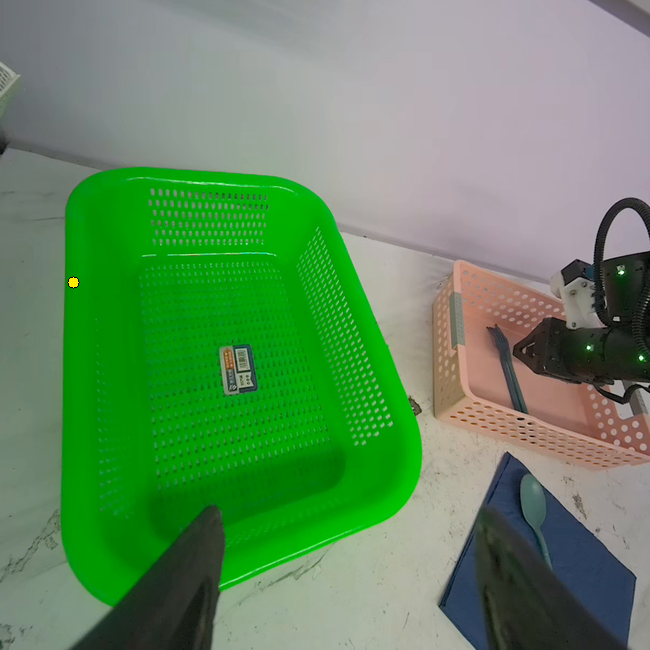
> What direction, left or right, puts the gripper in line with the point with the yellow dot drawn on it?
left
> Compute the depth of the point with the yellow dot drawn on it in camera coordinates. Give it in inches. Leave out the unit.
11.6
